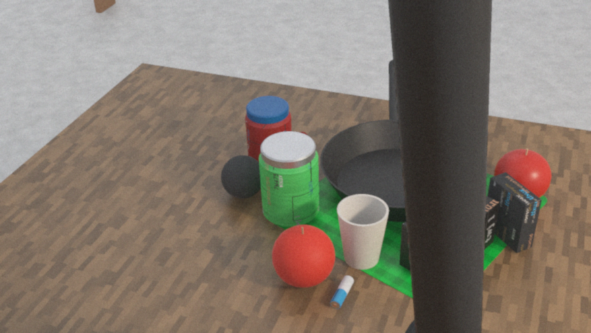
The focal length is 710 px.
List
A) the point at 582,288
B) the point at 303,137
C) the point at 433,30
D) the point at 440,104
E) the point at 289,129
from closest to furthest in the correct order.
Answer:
the point at 433,30 < the point at 440,104 < the point at 582,288 < the point at 303,137 < the point at 289,129

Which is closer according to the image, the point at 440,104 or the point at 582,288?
the point at 440,104

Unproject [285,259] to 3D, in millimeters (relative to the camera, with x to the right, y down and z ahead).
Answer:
(-12, 117, 905)

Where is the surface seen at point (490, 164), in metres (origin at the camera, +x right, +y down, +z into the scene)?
(0.317, -0.003, 1.162)

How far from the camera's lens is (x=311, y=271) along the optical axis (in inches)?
35.50

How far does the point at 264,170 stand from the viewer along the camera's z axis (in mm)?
1003

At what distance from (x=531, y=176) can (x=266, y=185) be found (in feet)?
1.256

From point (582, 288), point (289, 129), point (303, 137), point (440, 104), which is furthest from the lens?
point (289, 129)

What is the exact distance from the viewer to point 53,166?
47.15 inches

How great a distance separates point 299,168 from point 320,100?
38.7 centimetres

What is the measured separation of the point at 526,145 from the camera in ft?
3.957

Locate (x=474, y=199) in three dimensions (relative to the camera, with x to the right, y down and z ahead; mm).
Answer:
(118, 22, 470)

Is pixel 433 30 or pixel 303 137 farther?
pixel 303 137

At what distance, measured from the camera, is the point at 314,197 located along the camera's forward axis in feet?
3.391

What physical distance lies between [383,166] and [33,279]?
55.5cm

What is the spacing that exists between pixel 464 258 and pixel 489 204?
18.68 inches

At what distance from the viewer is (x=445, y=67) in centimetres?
38.9

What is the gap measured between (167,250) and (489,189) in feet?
1.515

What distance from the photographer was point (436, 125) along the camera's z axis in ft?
1.376

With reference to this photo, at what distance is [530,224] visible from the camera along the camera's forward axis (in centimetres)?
96.2

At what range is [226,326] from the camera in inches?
35.18

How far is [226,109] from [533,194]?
1.988 feet

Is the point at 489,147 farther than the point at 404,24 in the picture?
Yes
